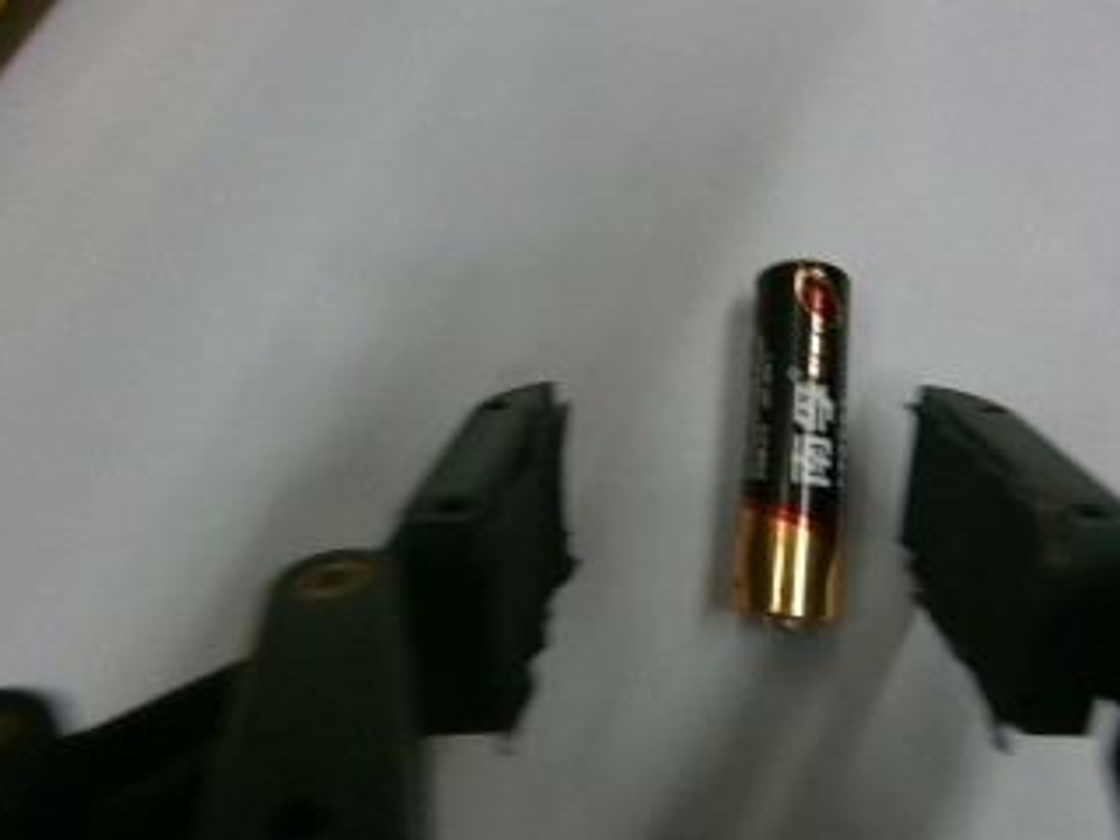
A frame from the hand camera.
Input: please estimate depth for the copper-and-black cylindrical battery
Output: 98 millimetres
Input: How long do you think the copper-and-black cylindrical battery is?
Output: 49 millimetres
